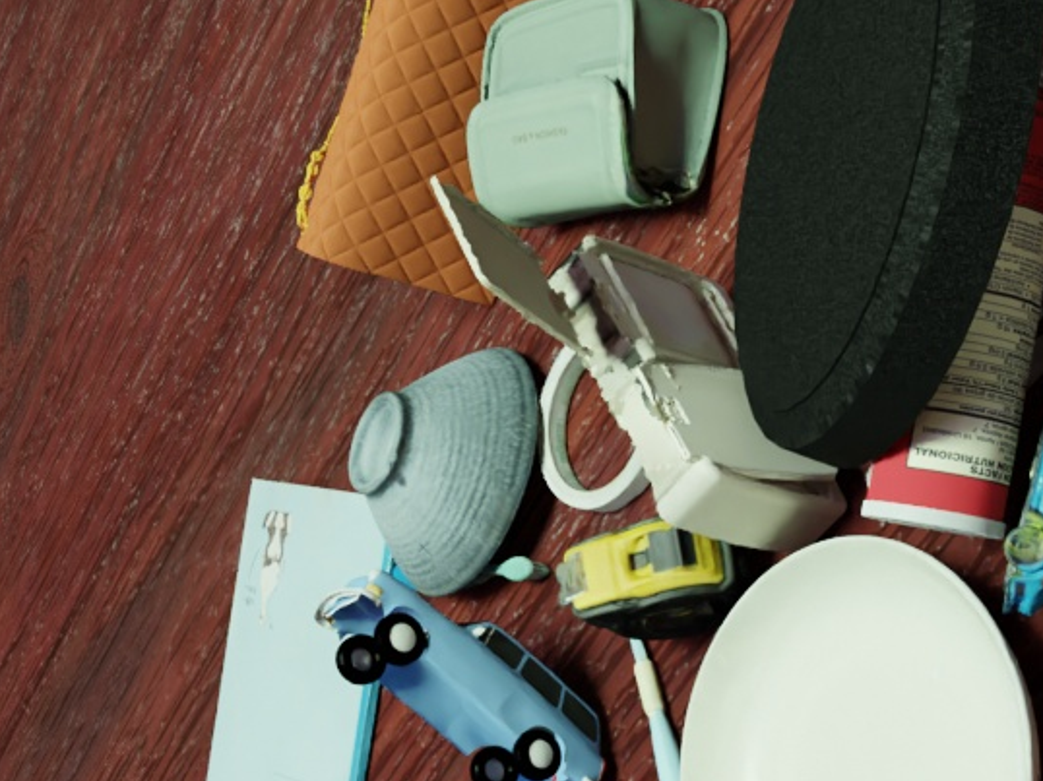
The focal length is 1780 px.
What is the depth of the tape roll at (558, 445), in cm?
86.3
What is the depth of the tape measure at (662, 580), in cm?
77.0
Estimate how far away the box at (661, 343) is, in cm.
71.5
